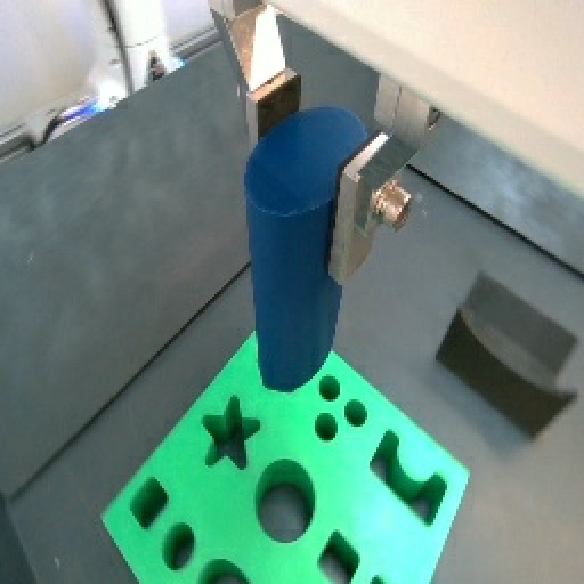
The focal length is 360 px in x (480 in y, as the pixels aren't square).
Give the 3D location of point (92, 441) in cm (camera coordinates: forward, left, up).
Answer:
(38.3, 20.8, -11.9)

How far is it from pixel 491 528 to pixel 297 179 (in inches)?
14.01

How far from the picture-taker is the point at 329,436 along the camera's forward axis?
0.362 meters

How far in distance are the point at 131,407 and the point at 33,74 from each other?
52.5 centimetres

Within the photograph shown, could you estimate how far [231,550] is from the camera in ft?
0.946

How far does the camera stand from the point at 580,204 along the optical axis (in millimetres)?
572

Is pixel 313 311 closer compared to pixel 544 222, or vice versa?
pixel 313 311

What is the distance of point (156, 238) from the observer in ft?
1.406

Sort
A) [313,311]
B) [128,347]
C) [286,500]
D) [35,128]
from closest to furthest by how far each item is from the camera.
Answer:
1. [313,311]
2. [286,500]
3. [128,347]
4. [35,128]

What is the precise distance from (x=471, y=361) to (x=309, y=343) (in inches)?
12.20

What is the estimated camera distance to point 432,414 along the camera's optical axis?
0.400 m

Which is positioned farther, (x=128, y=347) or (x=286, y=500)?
(x=128, y=347)

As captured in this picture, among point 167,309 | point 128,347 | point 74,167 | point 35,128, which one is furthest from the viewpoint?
point 35,128

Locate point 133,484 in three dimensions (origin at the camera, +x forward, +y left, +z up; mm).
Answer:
(313, 134, -126)

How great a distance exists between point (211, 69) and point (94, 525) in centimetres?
41.9

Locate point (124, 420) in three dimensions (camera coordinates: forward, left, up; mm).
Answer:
(395, 179, -105)

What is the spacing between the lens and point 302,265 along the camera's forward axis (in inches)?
5.03

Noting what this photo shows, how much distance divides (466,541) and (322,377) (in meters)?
0.178

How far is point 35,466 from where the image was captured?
35.9 cm

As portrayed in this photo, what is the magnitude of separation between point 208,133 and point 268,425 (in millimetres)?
294

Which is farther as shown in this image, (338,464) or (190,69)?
(190,69)

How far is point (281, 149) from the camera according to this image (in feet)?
0.425

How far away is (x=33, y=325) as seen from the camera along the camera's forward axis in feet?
1.169
